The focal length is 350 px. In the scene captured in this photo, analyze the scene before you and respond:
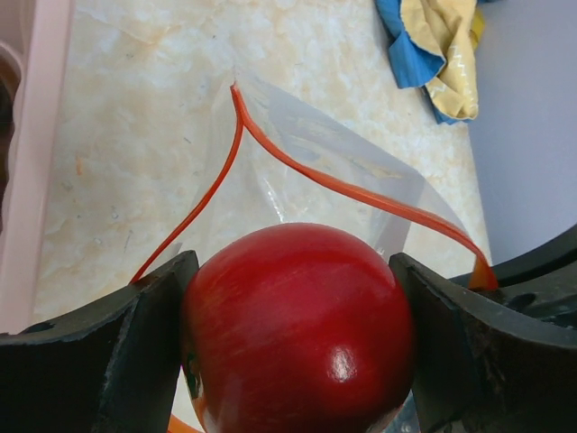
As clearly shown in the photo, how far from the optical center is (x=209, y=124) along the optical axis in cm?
33.6

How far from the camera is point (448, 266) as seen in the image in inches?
22.29

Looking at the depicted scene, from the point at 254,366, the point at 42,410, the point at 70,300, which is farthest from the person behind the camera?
the point at 70,300

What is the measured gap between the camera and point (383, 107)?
491mm

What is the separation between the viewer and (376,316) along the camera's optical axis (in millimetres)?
96

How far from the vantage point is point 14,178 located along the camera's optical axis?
133mm

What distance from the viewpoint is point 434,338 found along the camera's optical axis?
0.102 meters

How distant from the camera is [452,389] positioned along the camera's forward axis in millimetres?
91

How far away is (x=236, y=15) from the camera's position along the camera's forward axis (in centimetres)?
36.0

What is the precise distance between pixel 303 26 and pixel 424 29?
0.205 m

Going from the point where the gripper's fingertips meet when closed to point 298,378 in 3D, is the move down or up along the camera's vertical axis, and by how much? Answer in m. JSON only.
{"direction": "down", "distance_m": 0.020}

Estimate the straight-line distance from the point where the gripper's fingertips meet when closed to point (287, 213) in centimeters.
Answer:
23.6

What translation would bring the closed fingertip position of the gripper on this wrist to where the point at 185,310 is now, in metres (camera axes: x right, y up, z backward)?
(-0.034, -0.009, 0.042)

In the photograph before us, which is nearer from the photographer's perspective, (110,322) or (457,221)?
(110,322)

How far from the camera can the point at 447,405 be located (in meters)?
0.094

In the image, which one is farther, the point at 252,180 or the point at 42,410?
the point at 252,180

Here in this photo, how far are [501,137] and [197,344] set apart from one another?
0.709 metres

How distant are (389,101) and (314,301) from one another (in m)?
0.468

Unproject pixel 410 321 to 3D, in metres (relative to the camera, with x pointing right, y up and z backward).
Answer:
(0.036, -0.032, -0.108)

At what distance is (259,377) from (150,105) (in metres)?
0.282

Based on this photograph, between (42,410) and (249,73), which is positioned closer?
(42,410)

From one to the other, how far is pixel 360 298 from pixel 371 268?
12mm

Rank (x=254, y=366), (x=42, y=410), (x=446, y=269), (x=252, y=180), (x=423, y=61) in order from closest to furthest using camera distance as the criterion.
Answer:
(x=42, y=410)
(x=254, y=366)
(x=252, y=180)
(x=423, y=61)
(x=446, y=269)

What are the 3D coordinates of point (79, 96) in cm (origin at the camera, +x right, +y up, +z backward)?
(-16.7, 9.5, -27.3)

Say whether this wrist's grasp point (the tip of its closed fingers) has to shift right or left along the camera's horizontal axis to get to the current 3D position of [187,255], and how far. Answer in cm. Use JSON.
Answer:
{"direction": "left", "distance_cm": 4.3}

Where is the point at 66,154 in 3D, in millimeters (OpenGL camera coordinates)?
(-173, 47, -266)

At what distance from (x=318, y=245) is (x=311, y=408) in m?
0.043
